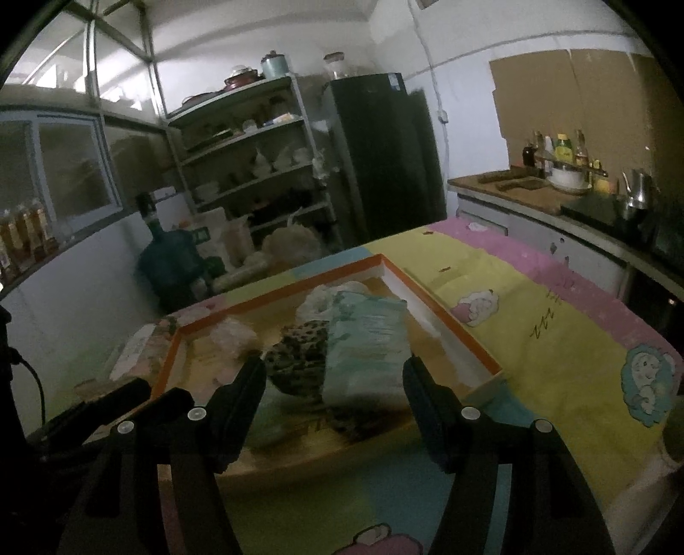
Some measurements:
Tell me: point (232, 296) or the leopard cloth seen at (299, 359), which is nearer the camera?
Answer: the leopard cloth seen at (299, 359)
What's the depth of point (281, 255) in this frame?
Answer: 1.080 metres
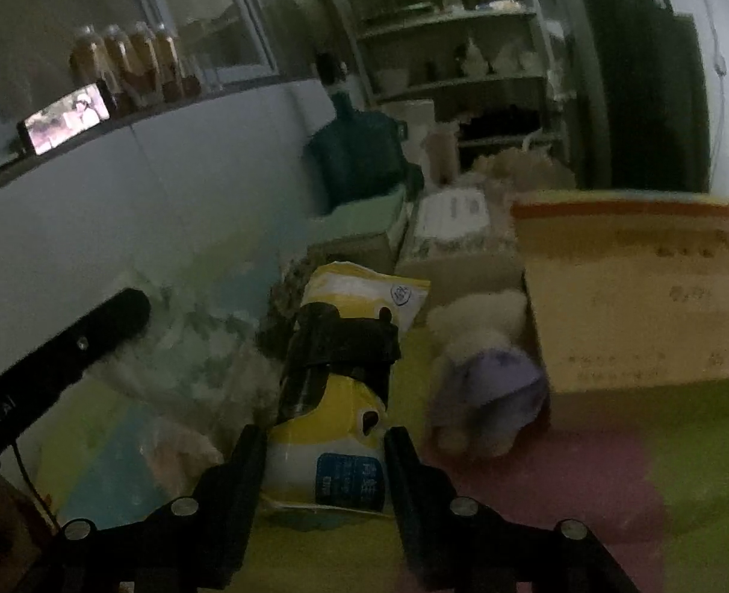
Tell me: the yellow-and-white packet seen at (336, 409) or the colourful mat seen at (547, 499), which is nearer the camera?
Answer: the yellow-and-white packet
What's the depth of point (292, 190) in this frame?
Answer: 0.930 metres
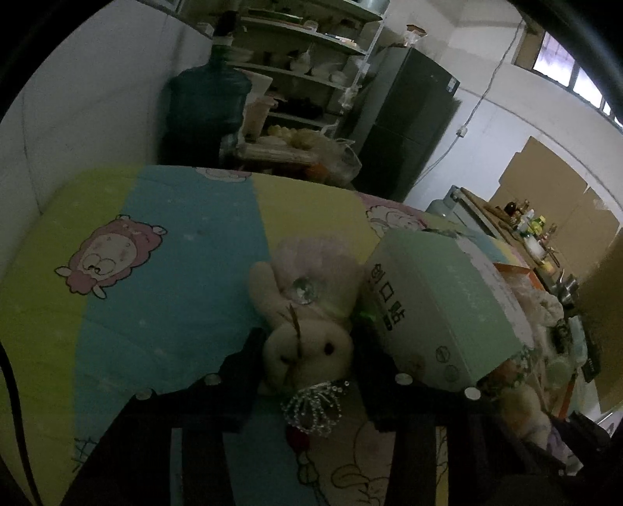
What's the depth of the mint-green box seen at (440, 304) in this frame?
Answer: 0.094 metres
